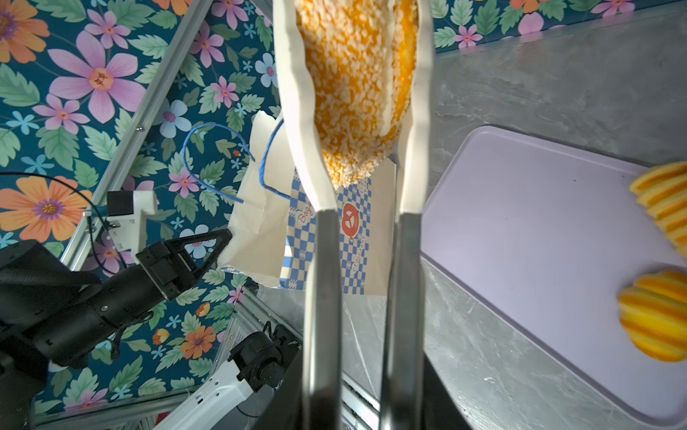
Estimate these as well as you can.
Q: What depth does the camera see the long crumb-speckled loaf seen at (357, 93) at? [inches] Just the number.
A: 3.8
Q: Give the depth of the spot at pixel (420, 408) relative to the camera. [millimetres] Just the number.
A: 63
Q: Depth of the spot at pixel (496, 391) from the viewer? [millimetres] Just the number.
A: 352
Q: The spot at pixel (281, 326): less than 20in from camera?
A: nope
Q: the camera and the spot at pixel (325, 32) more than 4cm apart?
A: yep
